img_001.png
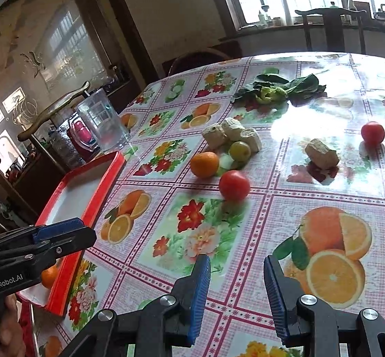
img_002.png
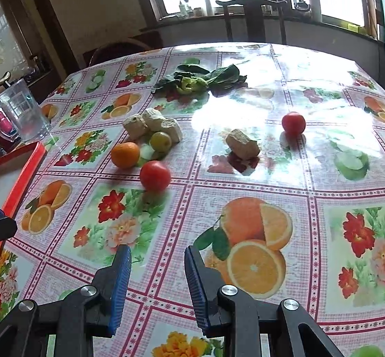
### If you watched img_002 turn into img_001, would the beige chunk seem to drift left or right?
Right.

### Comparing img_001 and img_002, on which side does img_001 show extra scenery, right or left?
Left.

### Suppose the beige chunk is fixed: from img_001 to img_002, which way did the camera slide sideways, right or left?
Right.

